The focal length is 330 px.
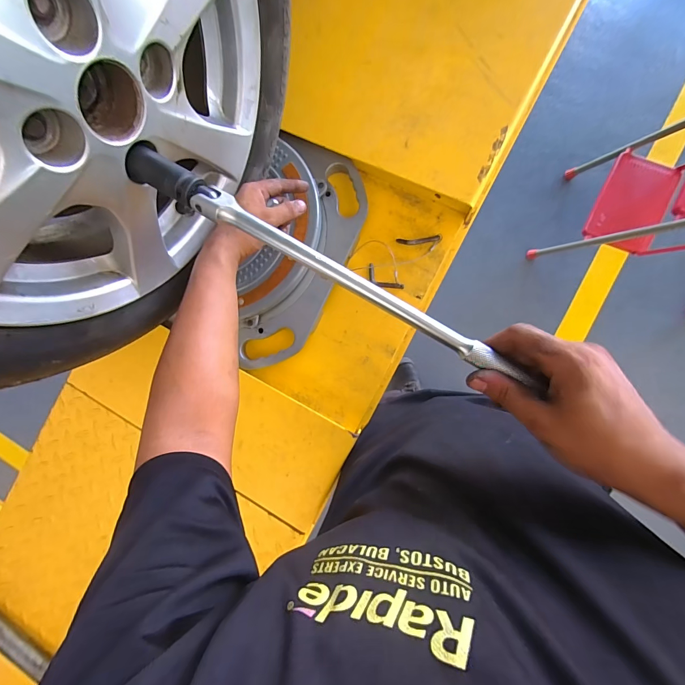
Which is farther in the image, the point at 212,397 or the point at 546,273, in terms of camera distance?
the point at 546,273

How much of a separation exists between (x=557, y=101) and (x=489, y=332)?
2.939 feet

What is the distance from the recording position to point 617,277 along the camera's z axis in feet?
4.067

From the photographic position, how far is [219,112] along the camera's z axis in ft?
1.257

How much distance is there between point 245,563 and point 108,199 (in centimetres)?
30.8

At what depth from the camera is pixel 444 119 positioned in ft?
1.677

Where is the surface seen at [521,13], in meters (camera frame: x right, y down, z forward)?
(0.263, -0.483, 0.488)

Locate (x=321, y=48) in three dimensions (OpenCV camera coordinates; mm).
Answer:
(-33, -470, 532)

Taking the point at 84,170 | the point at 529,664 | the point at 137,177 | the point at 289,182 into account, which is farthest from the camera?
the point at 289,182

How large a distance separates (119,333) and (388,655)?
15.02 inches

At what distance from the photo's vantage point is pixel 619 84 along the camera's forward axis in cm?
126.3

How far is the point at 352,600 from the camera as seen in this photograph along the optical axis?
0.178 m

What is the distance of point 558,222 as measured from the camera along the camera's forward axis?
1.261 m

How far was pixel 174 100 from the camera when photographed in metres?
0.291

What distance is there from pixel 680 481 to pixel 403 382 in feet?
3.369

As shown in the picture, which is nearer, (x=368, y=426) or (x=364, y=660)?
(x=364, y=660)

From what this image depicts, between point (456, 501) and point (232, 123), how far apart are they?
1.515 feet

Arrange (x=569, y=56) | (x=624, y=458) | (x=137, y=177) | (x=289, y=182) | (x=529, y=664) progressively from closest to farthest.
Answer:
(x=529, y=664) → (x=624, y=458) → (x=137, y=177) → (x=289, y=182) → (x=569, y=56)

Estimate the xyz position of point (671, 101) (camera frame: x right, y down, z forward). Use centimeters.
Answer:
(121.4, -89.2, 122.7)

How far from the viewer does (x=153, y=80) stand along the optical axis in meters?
0.285

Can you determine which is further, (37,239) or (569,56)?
(569,56)

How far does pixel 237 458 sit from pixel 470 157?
586 millimetres

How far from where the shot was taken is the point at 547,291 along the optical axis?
4.209 ft
